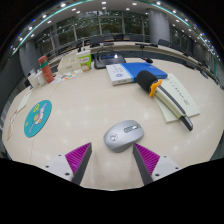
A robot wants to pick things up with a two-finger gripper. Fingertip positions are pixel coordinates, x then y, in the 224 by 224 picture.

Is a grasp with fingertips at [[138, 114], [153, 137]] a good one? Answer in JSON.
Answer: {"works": false, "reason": "misses"}

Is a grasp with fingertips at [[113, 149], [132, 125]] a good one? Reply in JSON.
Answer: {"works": false, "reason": "too_narrow"}

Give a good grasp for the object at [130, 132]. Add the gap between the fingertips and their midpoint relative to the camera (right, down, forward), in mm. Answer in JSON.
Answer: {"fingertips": [[115, 123], [134, 150]], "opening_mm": 89, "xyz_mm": [30, 61, 209]}

